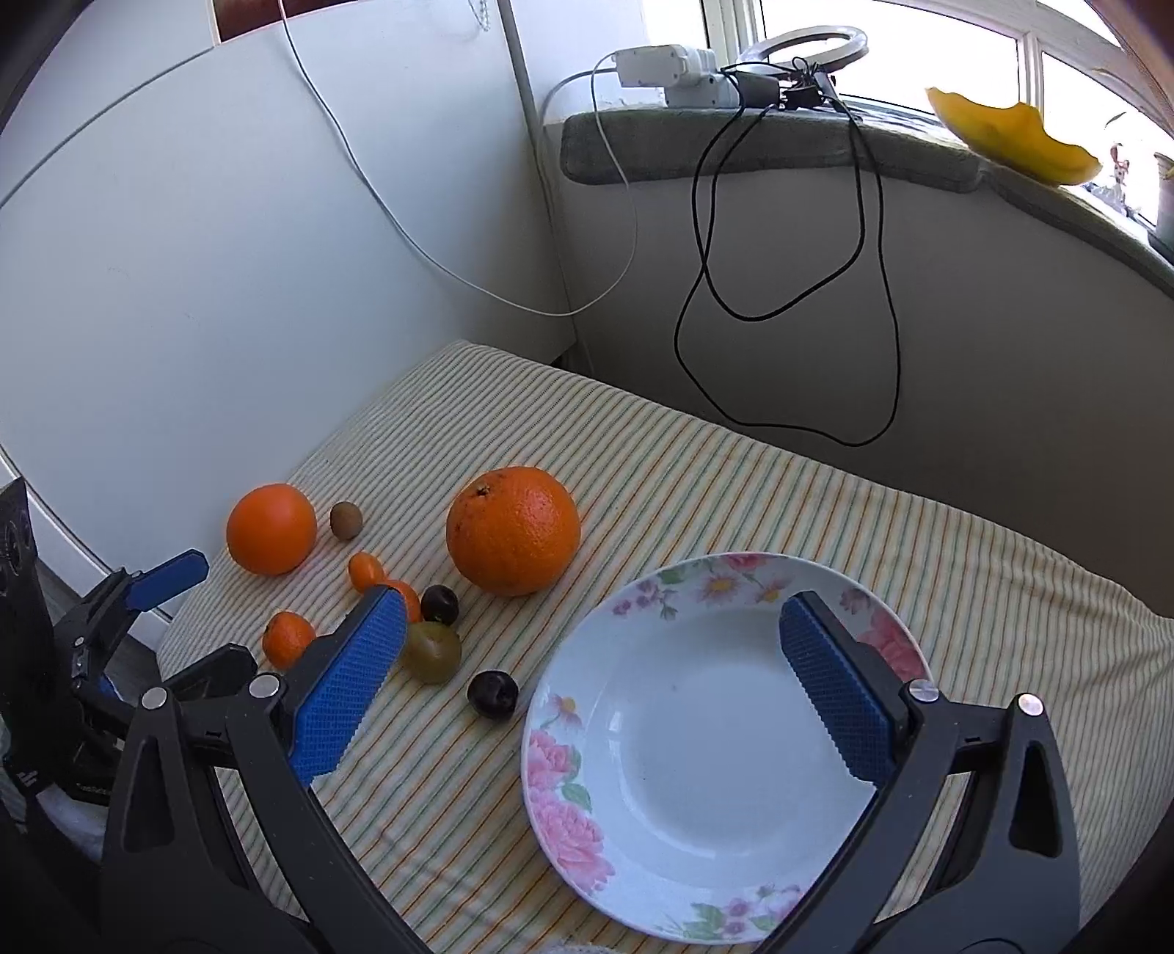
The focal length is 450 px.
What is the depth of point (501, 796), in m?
0.165
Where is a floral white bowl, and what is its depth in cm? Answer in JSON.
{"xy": [690, 793], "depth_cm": 15.3}
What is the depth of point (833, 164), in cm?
26.7
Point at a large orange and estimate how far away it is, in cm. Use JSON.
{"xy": [511, 531], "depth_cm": 21.4}
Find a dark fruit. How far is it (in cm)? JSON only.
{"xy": [491, 690], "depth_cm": 19.0}
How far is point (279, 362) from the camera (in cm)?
32.1
